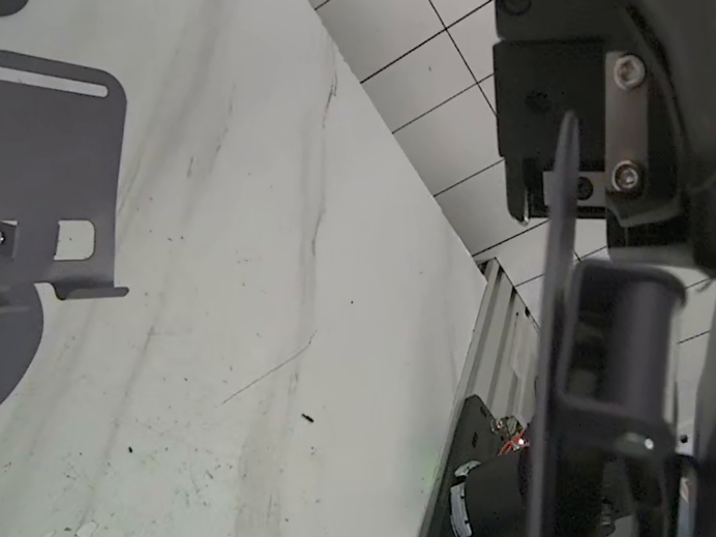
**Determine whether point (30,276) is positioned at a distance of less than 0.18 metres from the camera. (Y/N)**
N

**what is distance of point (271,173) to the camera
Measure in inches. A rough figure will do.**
~20 inches

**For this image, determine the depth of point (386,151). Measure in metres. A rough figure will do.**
~0.66 metres

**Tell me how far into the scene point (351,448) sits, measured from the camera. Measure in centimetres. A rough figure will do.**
~48 centimetres

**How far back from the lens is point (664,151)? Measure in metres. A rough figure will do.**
~0.13 metres

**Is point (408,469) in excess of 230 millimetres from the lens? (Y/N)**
Y

